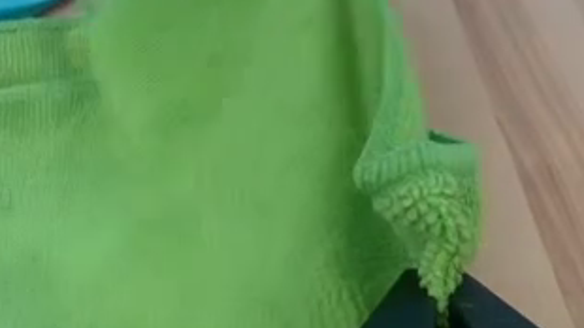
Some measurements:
**What is the depth value of the surface at (129, 44)? In centimeters, please.**
~21.9 centimeters.

**What is the depth value of the surface at (198, 161)? In centimeters, please.**
~20.2 centimeters.

**What is the depth value of the surface at (217, 146)? In centimeters, please.**
~20.2 centimeters.

**What is the depth value of the surface at (123, 225)? In centimeters, please.**
~19.8 centimeters.

**What is the depth value of the surface at (240, 125)? In centimeters, please.**
~20.3 centimeters.

**What is the depth value of the surface at (55, 38)? In centimeters, please.**
~24.0 centimeters.

